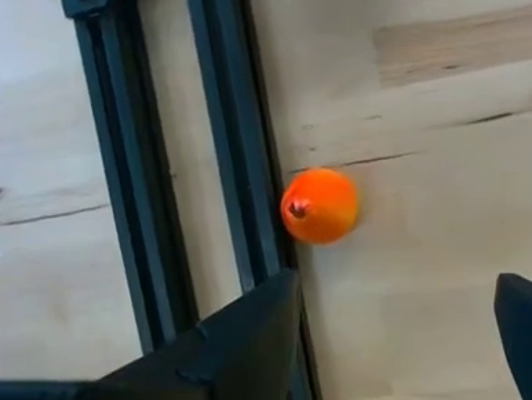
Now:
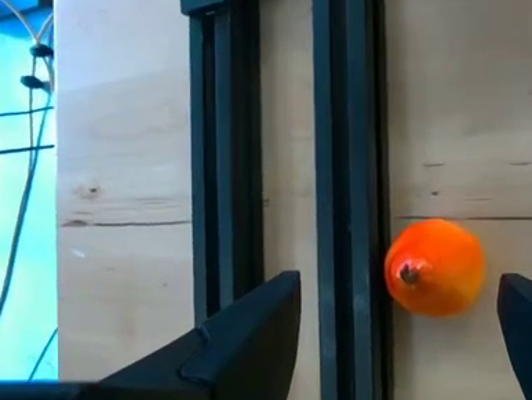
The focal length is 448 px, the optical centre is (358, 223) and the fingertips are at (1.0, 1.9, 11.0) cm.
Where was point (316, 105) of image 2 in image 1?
[205, 89]
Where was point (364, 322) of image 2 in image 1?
[273, 257]
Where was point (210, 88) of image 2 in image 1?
[105, 84]
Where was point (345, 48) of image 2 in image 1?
[222, 40]
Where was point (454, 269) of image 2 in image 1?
[333, 203]
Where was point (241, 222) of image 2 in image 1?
[156, 197]
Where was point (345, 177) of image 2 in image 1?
[239, 145]
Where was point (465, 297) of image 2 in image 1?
[345, 222]
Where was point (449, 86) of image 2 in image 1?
[311, 62]
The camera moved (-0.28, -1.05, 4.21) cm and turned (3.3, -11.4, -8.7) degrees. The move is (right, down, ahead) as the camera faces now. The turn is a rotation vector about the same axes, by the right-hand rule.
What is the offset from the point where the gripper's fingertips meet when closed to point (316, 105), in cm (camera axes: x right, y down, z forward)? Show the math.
In image 1: (205, 89)
Lens distortion: small
Without the rotation = (205, 89) rotated by (-3.3, 11.4, 8.7) degrees = (319, 108)
Shift in x = 319 - 316 = 3 px, too small to triangulate
Depth: about 15.7 cm
Right of the camera = (x - centre x) * depth / focal length = (316 - 358) * 15.7 / 448 = -1.5 cm
Down from the camera = (y - centre y) * depth / focal length = (105 - 223) * 15.7 / 448 = -4.1 cm
Offset = (right, down, depth) - fingertips = (-1.5, -4.1, 15.7) - (1.0, 1.9, 11.0) = (-2.5, -6.0, 4.7) cm
Between the fingers? no
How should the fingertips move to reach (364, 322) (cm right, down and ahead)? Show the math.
In image 1: (273, 257)
Lens distortion: small
Without the rotation = (273, 257) rotated by (-3.3, 11.4, 8.7) degrees = (357, 276)
Shift in y = 276 - 322 = -46 px
Pixels from centre = 276 - 223 = 53 px
Depth = (focal length * move down - pixels from centre * move ahead) / shift = (448 * (-1.05) - 53 * 4.21) / (-46) = (-470.4 - 223.13) / (-46) = -693.53 / (-46) = 15.1 cm
Right of the camera = (x - centre x) * depth / focal length = (364 - 358) * 15.1 / 448 = 0.2 cm
Down from the camera = (y - centre y) * depth / focal length = (322 - 223) * 15.1 / 448 = 3.3 cm
Offset = (right, down, depth) - fingertips = (0.2, 3.3, 15.1) - (1.0, 1.9, 11.0) = (-0.8, 1.4, 4.1) cm
Between the fingers? no
